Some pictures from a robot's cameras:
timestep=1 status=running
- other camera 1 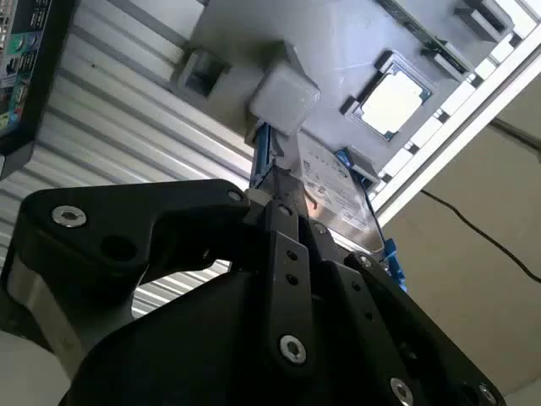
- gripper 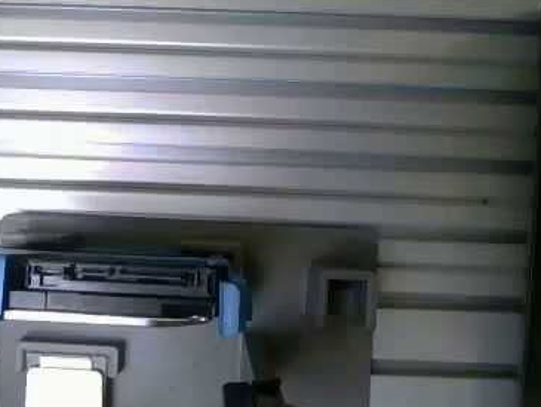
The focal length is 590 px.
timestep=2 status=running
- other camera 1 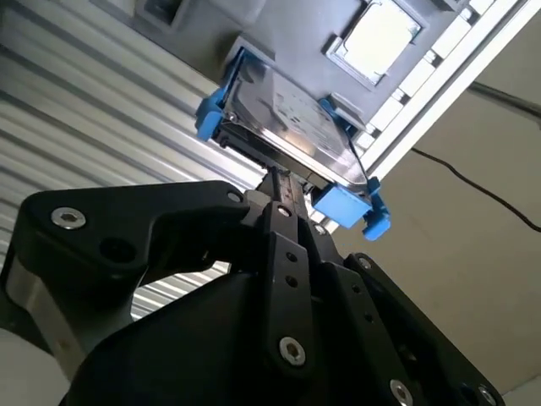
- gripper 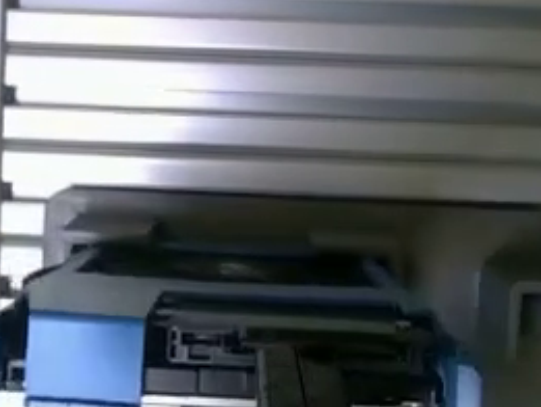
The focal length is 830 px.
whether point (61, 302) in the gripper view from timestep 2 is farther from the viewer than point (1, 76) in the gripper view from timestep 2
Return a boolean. false
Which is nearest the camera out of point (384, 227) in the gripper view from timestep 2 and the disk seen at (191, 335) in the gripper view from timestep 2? I'd say the disk seen at (191, 335) in the gripper view from timestep 2.
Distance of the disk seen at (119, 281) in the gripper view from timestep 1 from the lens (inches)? The disk seen at (119, 281) in the gripper view from timestep 1 sits about 7.2 inches away.
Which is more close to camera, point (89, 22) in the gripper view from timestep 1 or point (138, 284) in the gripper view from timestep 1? It's point (138, 284) in the gripper view from timestep 1.
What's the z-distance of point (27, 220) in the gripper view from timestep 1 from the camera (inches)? Maybe 12.8 inches.
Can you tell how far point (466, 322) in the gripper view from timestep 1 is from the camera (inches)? 14.1 inches from the camera.
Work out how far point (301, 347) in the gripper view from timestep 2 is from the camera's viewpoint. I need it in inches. Estimated at 7.6 inches.
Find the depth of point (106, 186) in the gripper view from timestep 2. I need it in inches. It's 13.4 inches away.
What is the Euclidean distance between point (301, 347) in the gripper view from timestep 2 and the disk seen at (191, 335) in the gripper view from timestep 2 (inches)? Roughly 1.0 inches.
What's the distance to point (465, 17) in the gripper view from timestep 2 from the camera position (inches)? Looks like 13.4 inches.
